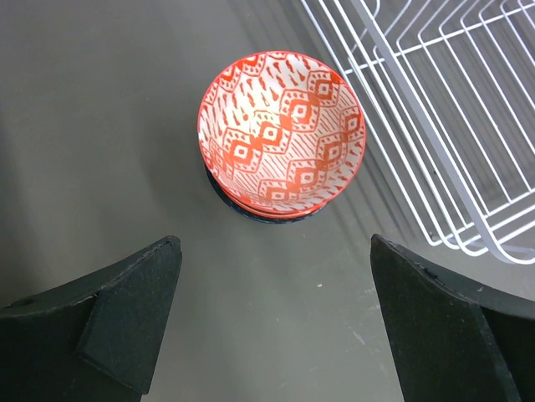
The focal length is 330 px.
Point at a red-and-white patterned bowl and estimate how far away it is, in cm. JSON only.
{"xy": [281, 127], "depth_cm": 27.2}
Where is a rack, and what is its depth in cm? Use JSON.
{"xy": [439, 71], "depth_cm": 36.9}
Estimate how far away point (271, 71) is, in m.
0.245
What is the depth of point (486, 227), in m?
0.219
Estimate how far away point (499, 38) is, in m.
0.391
